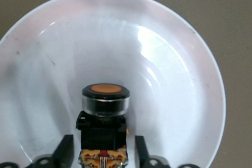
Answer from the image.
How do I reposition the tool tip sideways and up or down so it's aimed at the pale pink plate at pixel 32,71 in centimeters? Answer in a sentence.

Translate 5.4 cm left and 6.6 cm up.

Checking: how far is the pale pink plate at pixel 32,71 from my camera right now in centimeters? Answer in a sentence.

The camera is 14.5 cm from the pale pink plate at pixel 32,71.

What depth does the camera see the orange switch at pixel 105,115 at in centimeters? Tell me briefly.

Maybe 12.9 cm.

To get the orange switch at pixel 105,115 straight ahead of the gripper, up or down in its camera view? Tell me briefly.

Needs to go up.

